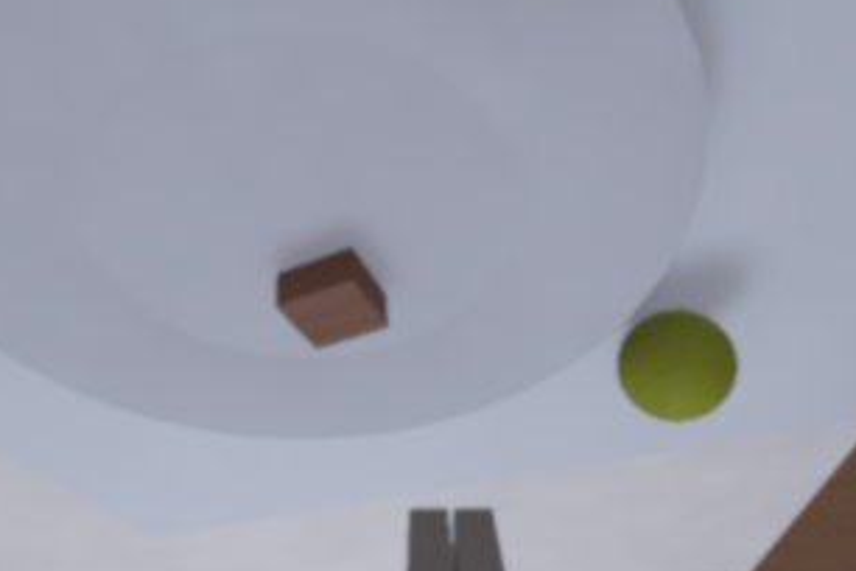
<question>How far away from the fingertips is the ball?
(A) 13.2 cm (B) 6.3 cm (C) 27.4 cm (D) 3.0 cm</question>
<answer>(A) 13.2 cm</answer>
<question>lateral offset of the plate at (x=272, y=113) from the gripper fingers?
(A) 4.4 cm left (B) 4.4 cm right</question>
<answer>(A) 4.4 cm left</answer>
<question>What lateral offset separates the point at (x=798, y=60) from the gripper's fingertips?
(A) 9.4 cm left (B) 9.4 cm right</question>
<answer>(B) 9.4 cm right</answer>
<question>Still short of the plate after the jaws advance 5 cm straight ahead?
(A) No (B) Yes</question>
<answer>(B) Yes</answer>
<question>how far till the fingertips are even with the block
(A) 4.4 cm (B) 9.1 cm (C) 3.0 cm (D) 6.3 cm</question>
<answer>(B) 9.1 cm</answer>
